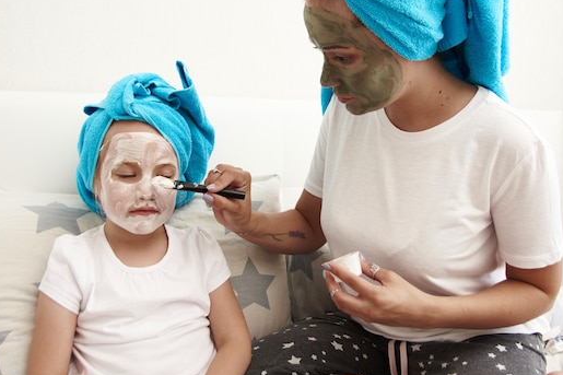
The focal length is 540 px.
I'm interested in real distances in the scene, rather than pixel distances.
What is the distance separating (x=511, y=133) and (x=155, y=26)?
2.91ft

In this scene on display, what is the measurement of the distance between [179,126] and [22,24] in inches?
20.6

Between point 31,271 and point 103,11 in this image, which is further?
point 103,11

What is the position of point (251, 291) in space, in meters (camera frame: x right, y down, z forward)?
(-0.07, 0.23, 1.20)

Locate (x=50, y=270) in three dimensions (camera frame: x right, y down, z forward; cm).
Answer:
(-41, 15, 95)

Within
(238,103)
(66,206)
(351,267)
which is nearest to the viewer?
(351,267)

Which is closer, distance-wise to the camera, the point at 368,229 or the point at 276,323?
the point at 368,229

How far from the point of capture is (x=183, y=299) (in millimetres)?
1010

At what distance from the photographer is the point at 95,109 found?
43.2 inches

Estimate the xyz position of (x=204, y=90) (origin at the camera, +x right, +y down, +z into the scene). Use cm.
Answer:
(-21, -26, 145)

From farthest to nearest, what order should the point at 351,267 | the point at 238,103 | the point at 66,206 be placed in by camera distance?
1. the point at 238,103
2. the point at 66,206
3. the point at 351,267

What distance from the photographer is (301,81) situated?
1565 mm

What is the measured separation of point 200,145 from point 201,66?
0.39m

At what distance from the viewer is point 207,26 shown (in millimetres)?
1417

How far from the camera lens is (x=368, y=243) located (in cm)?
104

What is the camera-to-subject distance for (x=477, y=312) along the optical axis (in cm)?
95

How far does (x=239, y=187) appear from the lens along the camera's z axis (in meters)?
1.12

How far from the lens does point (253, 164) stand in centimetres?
139

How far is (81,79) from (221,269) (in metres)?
0.61

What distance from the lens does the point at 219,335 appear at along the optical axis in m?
1.05

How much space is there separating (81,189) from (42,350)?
1.10ft

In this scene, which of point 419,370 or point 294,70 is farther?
point 294,70

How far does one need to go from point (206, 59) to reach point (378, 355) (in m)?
0.85
